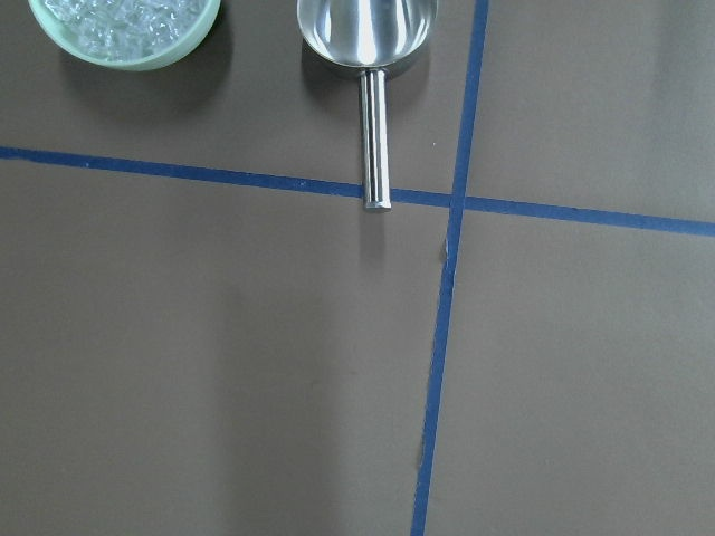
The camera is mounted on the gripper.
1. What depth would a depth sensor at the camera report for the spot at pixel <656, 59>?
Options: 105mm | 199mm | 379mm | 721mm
379mm
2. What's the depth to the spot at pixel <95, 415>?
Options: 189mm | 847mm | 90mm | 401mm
401mm
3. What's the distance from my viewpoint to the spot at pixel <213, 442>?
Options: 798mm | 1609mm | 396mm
396mm
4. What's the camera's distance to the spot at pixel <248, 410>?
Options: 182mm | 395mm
395mm
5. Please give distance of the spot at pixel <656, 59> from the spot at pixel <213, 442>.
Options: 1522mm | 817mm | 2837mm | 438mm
438mm
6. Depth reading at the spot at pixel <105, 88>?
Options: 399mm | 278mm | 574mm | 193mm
399mm
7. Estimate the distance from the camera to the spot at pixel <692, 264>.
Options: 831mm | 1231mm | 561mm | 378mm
378mm
